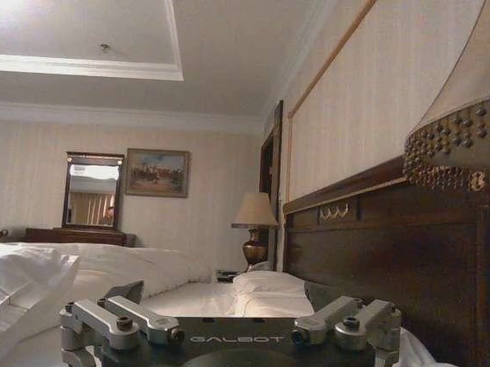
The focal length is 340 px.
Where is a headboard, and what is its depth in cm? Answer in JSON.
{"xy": [373, 235], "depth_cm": 118.1}
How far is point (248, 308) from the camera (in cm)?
118.1
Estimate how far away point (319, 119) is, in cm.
197.8
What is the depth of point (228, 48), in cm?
272.6
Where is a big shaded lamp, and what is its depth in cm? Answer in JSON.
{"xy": [254, 215], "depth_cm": 276.7}
